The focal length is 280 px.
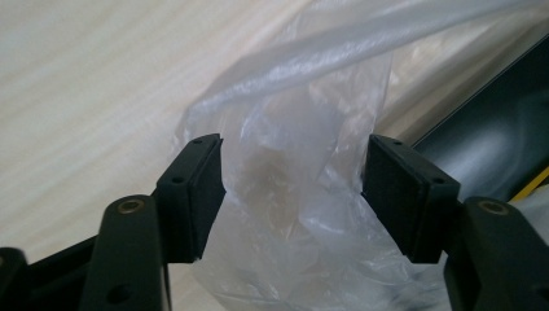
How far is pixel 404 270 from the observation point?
171 millimetres

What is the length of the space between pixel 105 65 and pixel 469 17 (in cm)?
26.0

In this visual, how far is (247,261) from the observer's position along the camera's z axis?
0.173 meters

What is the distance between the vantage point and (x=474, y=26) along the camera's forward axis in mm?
203

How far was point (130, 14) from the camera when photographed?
194 millimetres

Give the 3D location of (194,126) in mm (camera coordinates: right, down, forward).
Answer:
(-53, -19, 185)

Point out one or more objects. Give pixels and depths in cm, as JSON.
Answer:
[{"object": "bag", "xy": [291, 130], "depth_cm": 18.6}]

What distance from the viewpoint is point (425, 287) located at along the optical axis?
0.172 metres

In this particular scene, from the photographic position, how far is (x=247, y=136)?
0.185 m

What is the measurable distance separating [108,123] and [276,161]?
0.113 metres

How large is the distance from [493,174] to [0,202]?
11.69 inches

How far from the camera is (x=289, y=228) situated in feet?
0.583

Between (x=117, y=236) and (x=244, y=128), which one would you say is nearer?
(x=117, y=236)

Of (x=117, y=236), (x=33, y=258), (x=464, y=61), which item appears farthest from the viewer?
(x=464, y=61)

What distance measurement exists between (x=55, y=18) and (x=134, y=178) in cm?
12.5

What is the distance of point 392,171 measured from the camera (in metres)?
0.093

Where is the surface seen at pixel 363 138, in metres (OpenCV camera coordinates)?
(0.059, -0.012, 0.187)
